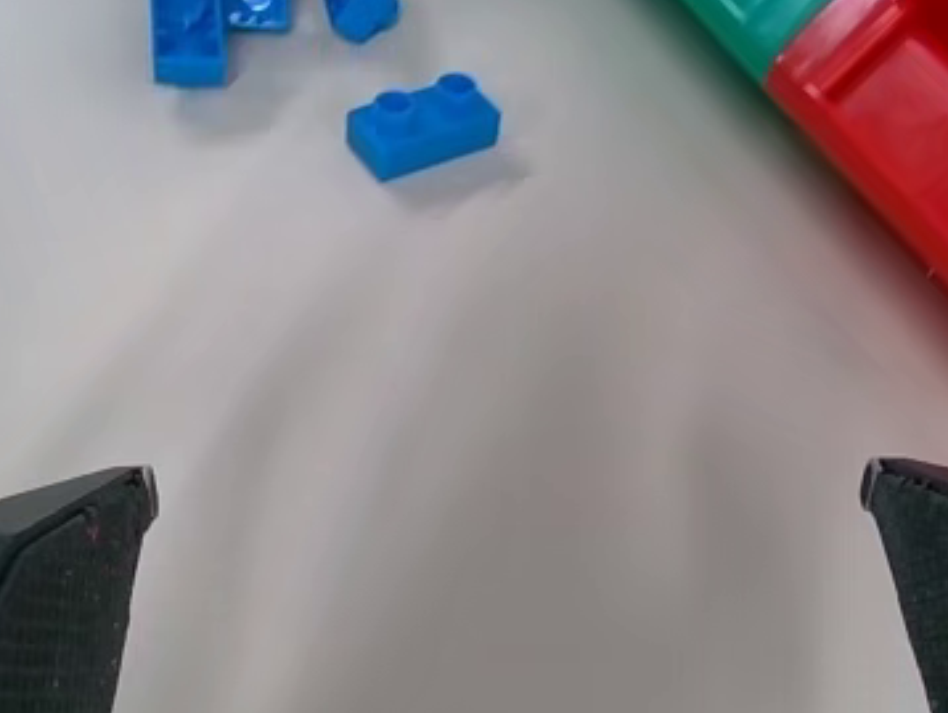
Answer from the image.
**Question:** would the blocks at column 427, row 125 be more than 3 cm across
Yes or no?
**Answer:** no

**Question:** Longest side of the blocks at column 427, row 125 — how long? Round it.
**Answer:** ~3 cm

**Question:** Please report the distance between the lens and the blocks at column 427, row 125. Round it.
**Answer:** ~23 cm

